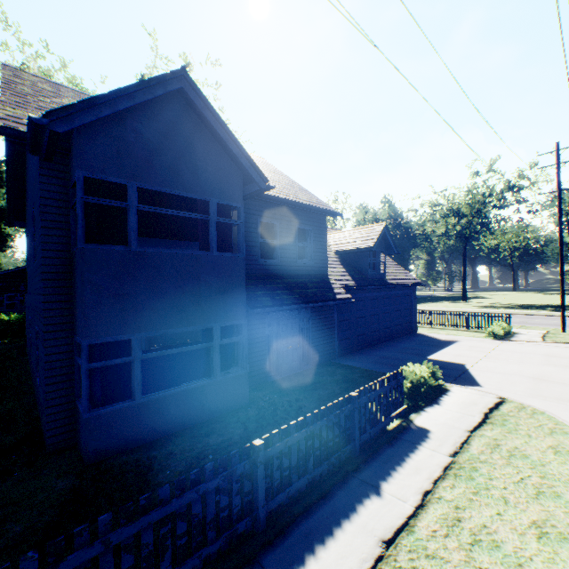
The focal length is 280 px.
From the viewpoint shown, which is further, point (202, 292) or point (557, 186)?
point (557, 186)

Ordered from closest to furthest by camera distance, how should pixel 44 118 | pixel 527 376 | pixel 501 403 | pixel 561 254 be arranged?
pixel 44 118 → pixel 501 403 → pixel 527 376 → pixel 561 254

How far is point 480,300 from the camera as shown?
49594 millimetres

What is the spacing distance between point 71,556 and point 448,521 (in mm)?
4676

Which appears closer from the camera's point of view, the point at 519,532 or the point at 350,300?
the point at 519,532

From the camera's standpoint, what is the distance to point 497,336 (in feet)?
55.2

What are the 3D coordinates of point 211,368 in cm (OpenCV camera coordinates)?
(-215, 246, 834)

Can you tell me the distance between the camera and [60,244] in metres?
6.53

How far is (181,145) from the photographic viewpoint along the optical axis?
24.2 feet

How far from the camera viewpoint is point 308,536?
12.9ft

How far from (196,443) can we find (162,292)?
11.8 feet

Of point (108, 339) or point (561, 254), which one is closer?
point (108, 339)

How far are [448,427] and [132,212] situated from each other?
29.3 feet

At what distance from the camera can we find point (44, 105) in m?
7.88

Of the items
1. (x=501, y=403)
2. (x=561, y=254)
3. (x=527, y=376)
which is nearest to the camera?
(x=501, y=403)

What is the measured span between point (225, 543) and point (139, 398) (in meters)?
3.87

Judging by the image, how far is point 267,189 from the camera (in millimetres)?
8703

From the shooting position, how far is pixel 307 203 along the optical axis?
12.2 metres

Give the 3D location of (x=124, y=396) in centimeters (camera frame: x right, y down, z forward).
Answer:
(-383, 268, 678)

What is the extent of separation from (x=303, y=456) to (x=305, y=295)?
6.37 metres

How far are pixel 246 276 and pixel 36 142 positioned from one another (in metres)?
6.18

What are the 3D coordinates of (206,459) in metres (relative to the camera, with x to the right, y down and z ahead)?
(-1.62, 3.65, 5.94)

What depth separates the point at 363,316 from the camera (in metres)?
15.4
